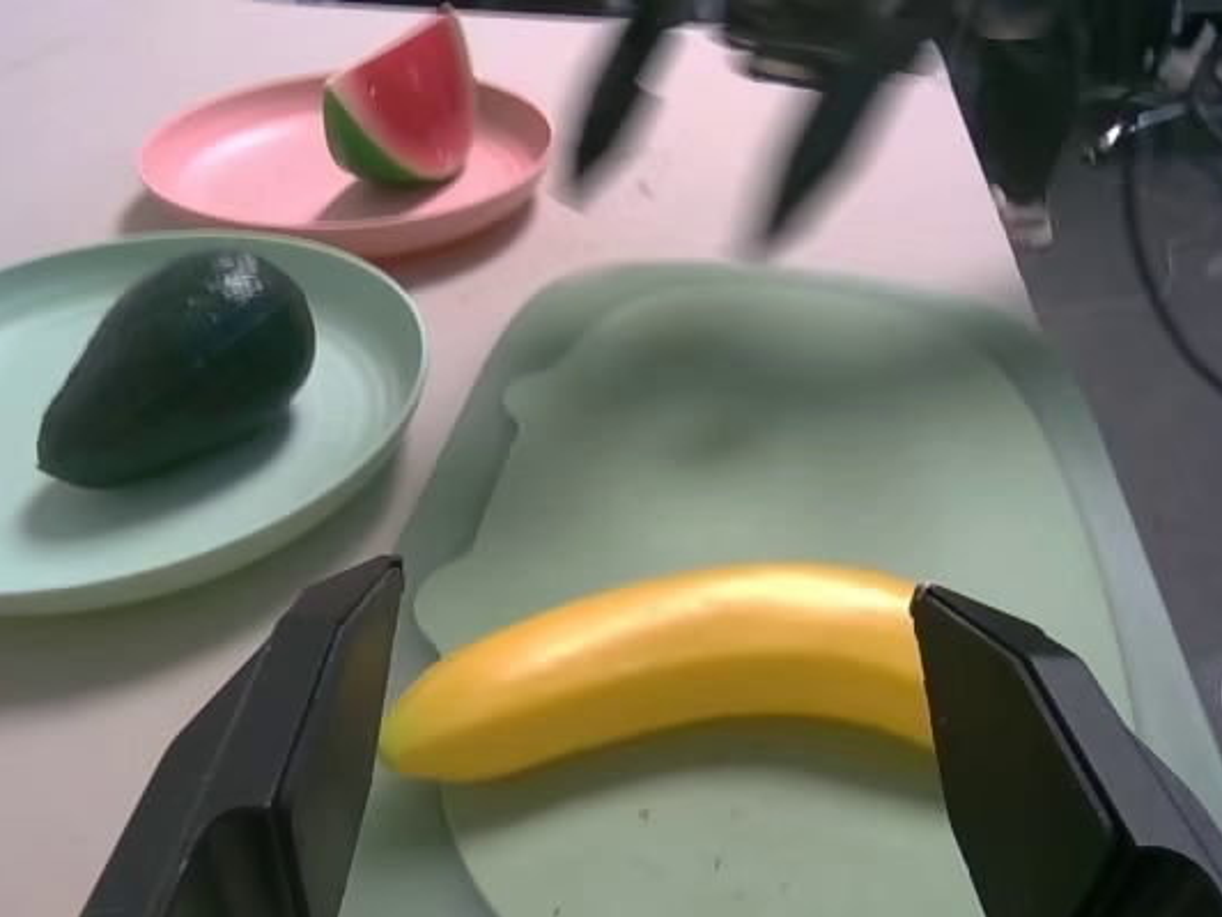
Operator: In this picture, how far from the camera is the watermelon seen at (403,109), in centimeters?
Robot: 40.0 centimeters
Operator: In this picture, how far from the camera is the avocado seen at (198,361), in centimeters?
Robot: 26.1 centimeters
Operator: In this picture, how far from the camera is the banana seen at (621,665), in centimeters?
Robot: 20.3 centimeters
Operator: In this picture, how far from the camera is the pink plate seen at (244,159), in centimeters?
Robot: 46.2 centimeters
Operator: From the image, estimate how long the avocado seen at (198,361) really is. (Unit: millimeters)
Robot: 82 millimeters
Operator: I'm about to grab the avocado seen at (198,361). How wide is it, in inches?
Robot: 2.0 inches
